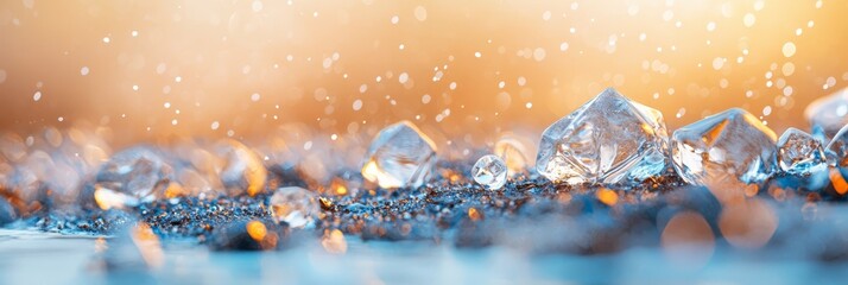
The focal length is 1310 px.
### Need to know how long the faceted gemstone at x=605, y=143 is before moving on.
~1.9 cm.

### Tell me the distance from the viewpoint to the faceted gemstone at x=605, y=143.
~19.1 cm.

